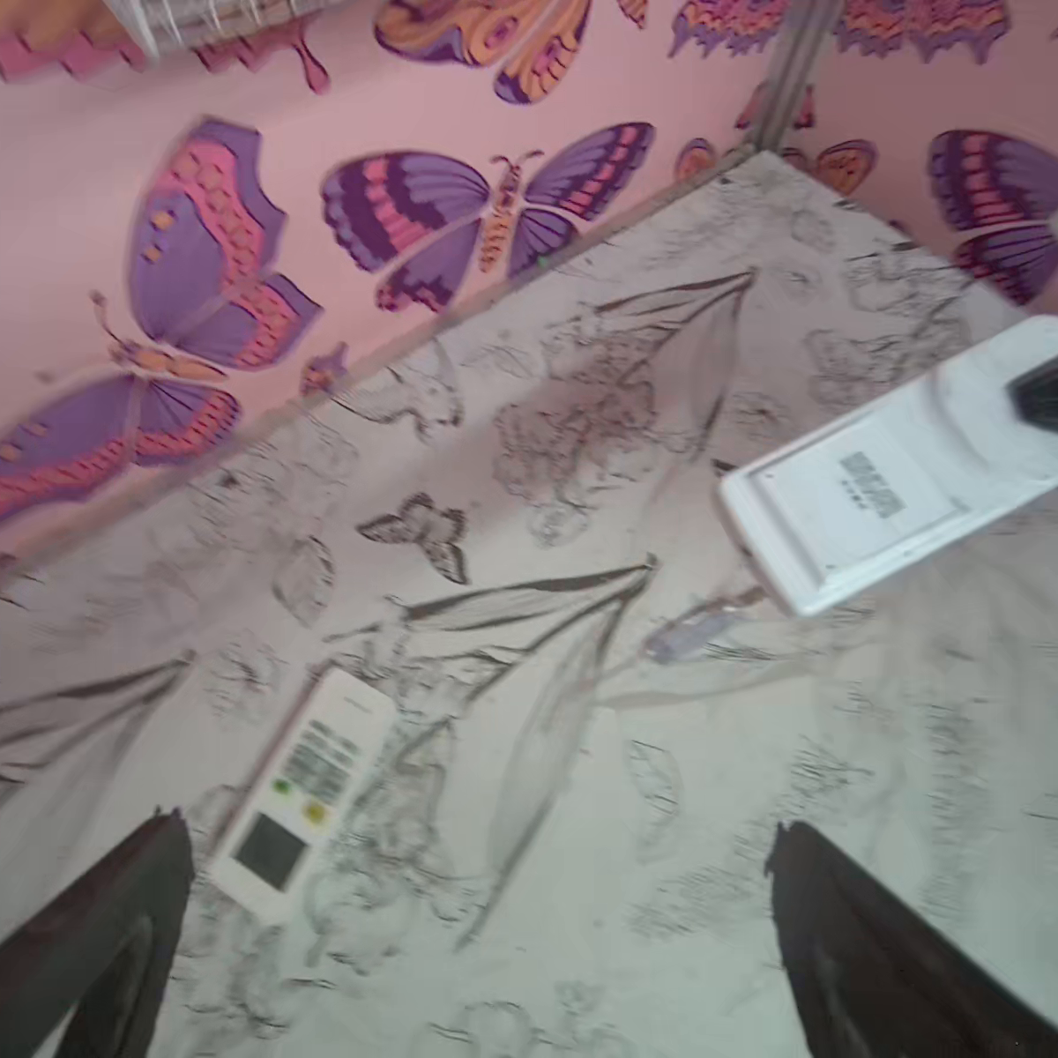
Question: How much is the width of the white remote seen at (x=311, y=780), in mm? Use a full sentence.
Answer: The white remote seen at (x=311, y=780) measures 59 millimetres across.

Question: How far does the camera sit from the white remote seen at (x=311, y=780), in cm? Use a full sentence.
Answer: The white remote seen at (x=311, y=780) has a depth from the camera of 36.4 centimetres.

